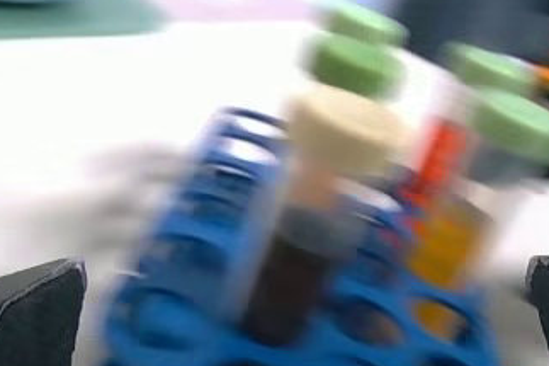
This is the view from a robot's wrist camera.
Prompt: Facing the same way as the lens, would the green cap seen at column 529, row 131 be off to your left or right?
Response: right

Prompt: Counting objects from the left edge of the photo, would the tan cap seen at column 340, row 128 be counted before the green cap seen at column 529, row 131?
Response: yes

